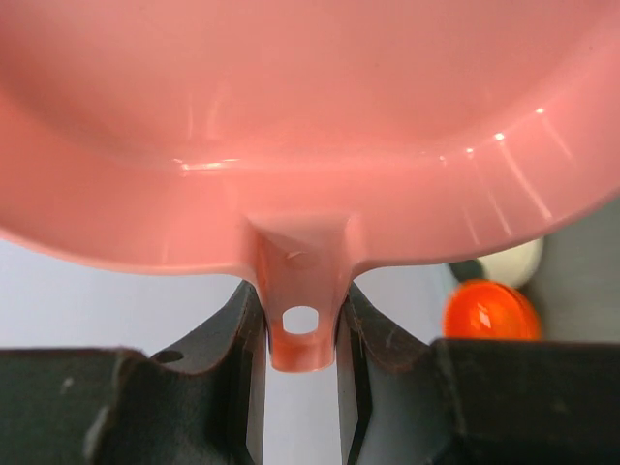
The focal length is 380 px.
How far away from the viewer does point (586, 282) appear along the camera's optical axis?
41.5 centimetres

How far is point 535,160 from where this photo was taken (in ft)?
0.293

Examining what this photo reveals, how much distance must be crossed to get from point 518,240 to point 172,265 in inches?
3.24

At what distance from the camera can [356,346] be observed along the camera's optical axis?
0.079 metres

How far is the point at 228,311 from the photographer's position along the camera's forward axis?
0.102 m

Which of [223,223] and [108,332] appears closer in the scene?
[223,223]

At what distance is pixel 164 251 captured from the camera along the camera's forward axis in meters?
0.094

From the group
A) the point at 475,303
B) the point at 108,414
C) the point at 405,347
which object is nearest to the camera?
the point at 108,414

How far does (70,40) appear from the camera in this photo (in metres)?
0.077

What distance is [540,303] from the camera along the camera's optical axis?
0.459 metres

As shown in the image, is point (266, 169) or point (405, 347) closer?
point (405, 347)

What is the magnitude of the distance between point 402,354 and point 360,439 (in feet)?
0.058

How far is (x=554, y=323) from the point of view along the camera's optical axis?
1.451ft

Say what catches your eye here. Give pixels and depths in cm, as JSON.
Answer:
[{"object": "orange bowl", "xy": [489, 310], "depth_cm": 47.0}]

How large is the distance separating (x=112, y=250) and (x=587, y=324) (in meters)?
0.484

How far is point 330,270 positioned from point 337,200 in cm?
2.0

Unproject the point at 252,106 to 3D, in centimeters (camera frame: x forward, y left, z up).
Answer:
(9.2, 1.4, 3.1)

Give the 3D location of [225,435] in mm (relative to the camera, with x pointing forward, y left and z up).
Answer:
(64, 15, -34)
